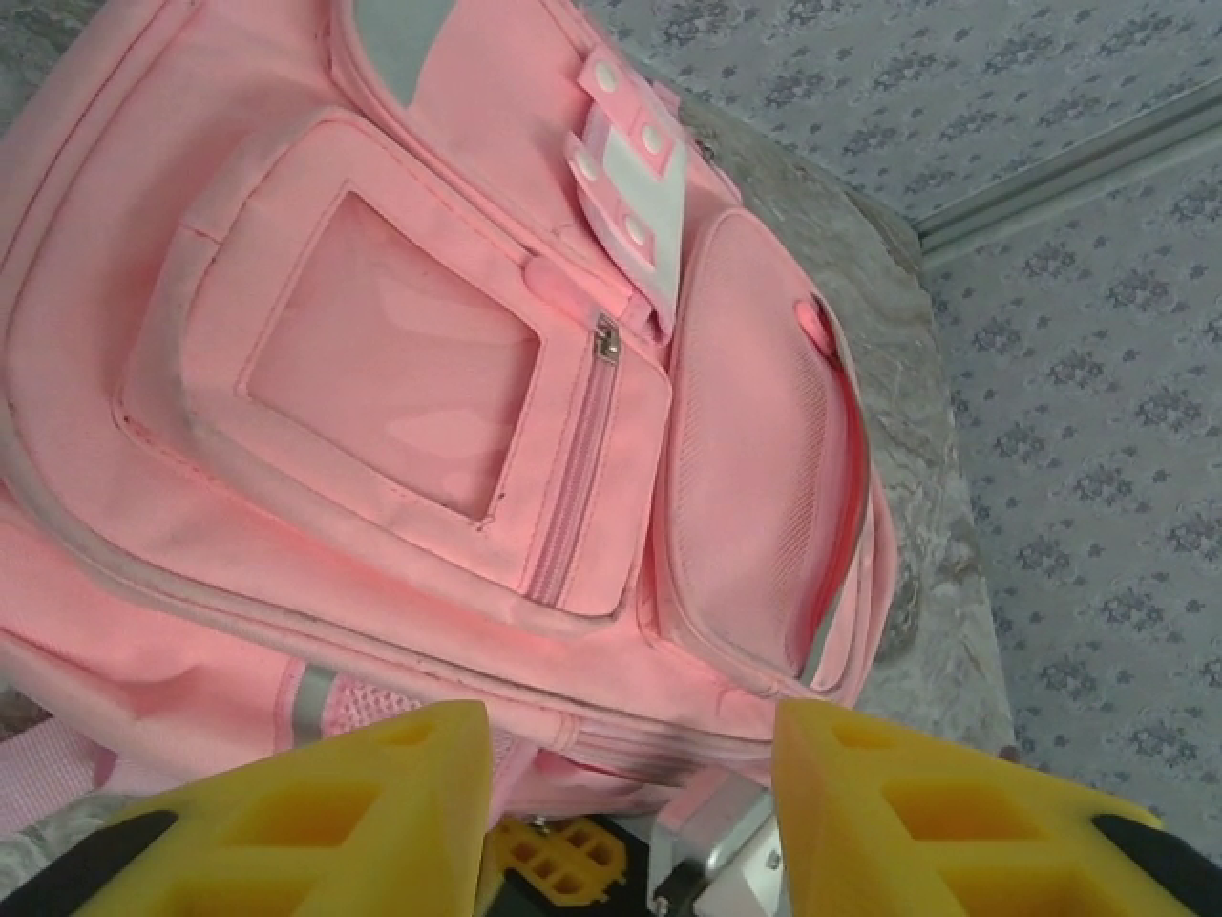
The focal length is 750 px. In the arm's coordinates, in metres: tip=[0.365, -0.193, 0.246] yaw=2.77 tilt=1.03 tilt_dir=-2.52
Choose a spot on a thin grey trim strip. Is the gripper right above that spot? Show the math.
Thin grey trim strip: pixel (316, 686)
Going straight down, the gripper lands at: (254, 737)
Gap right in the picture ≈ 0.014 m
Gap up in the picture ≈ 0.013 m
Picture right, in the arm's axes = (cos(yaw), sin(yaw)) = (cos(2.77), sin(2.77)) = (-0.932, 0.363)
Picture up, in the arm's axes = (-sin(yaw), cos(yaw)) = (-0.363, -0.932)
Move = gap right × picture right + gap up × picture up = 0.014 × (-0.932, 0.363) + 0.013 × (-0.363, -0.932) = (-0.018, -0.007) m
Target = tip + move = (0.365, -0.193) + (-0.018, -0.007) = (0.347, -0.200) m
Distance to move = √((-0.018)² + (-0.007)²) = 0.019 m
Lined up (within 0.02 m)? 0.019 < 0.02, so yes
